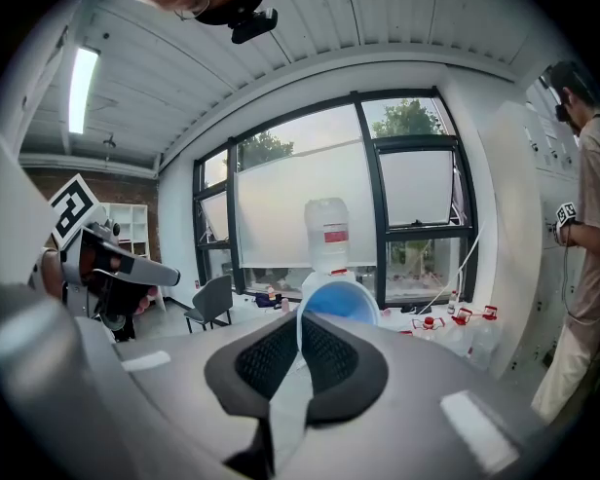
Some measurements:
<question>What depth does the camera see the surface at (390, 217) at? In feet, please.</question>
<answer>The camera is separated from the surface at (390, 217) by 4.0 feet.</answer>
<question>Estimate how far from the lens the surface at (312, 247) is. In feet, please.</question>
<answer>The camera is separated from the surface at (312, 247) by 2.8 feet.</answer>
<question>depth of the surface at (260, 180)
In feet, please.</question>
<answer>Looking through the camera, the surface at (260, 180) is about 5.5 feet away.</answer>
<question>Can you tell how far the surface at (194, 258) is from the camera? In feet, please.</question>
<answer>Measured from the camera, the surface at (194, 258) is 6.9 feet away.</answer>
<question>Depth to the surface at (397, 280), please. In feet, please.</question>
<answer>The distance from the camera to the surface at (397, 280) is 4.1 feet.</answer>
